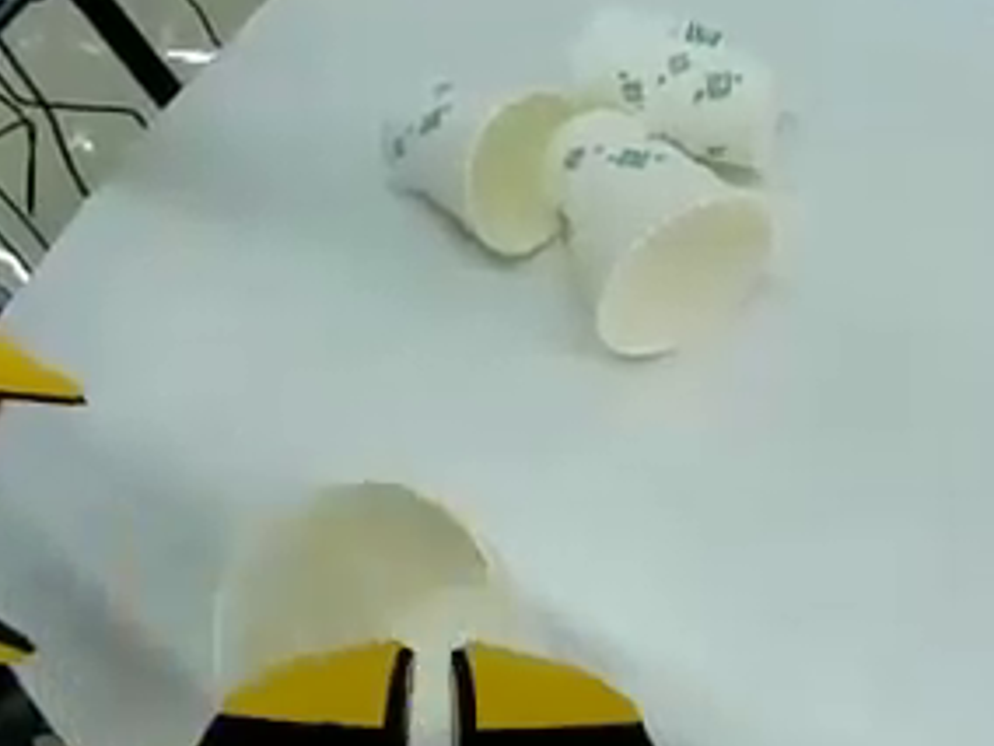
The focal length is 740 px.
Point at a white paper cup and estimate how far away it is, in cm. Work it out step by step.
Position in the image: (470, 152)
Opposite edges: (468, 229), (482, 97)
Size in pixels = sqrt((482 - 468)**2 + (229 - 97)**2) = 133 px
Real size ~ 5.7 cm
Distance from the camera = focal length * real size / size in pixels = 740 * 5.7 / 133 = 31.7 cm
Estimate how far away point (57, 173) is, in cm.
228.3
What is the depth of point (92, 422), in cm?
38.5
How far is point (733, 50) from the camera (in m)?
0.291
